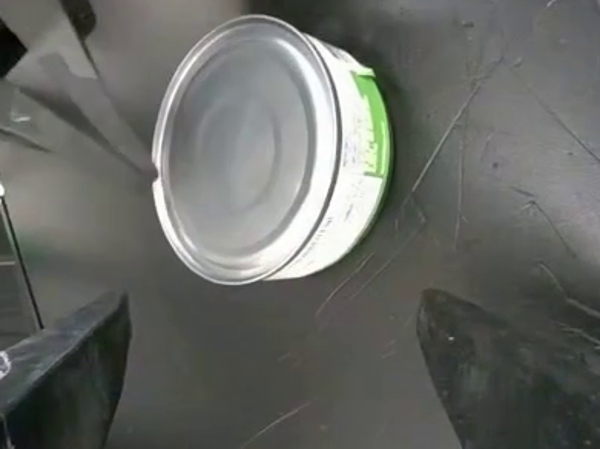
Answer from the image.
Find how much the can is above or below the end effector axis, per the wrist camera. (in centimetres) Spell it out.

three centimetres up

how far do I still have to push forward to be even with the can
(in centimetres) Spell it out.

five centimetres

